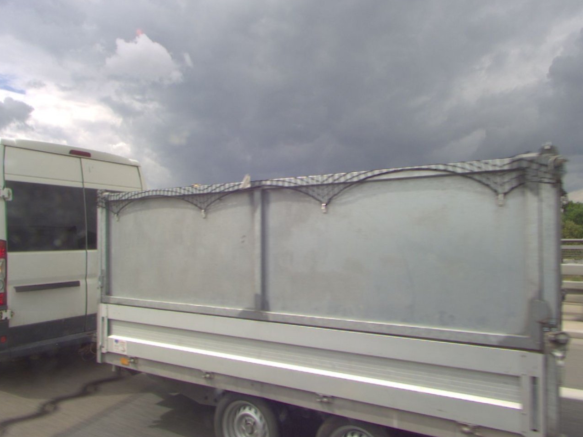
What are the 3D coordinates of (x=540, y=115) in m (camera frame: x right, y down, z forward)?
(1.05, -0.42, 1.91)

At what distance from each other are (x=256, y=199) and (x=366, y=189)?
70 cm

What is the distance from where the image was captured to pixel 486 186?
6.76 ft

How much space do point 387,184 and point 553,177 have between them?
0.72 meters

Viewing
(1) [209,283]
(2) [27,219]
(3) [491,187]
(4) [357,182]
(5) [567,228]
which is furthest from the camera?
(2) [27,219]

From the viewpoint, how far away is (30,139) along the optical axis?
3.99 metres

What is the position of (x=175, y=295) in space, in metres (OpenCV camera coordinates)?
(-0.79, 0.50, 3.01)

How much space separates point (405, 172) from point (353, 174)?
308 mm

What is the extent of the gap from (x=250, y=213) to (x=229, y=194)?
0.21 m

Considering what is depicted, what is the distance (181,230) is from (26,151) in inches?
78.2

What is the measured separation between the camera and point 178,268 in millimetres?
3001

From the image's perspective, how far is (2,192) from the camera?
4048 millimetres

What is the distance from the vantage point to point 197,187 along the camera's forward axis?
9.52 ft

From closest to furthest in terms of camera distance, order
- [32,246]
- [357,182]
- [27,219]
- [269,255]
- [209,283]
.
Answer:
[357,182] → [269,255] → [209,283] → [32,246] → [27,219]

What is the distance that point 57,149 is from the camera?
13.6 feet

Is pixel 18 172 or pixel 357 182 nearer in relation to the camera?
pixel 357 182

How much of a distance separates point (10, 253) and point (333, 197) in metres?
3.07

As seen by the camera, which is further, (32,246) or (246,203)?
(32,246)

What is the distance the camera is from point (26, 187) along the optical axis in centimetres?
386

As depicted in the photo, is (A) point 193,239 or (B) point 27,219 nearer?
(A) point 193,239

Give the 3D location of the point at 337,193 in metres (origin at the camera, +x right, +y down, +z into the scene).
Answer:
(0.24, -0.13, 2.40)

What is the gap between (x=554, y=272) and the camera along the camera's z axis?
1.91 m

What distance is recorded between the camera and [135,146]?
4935mm
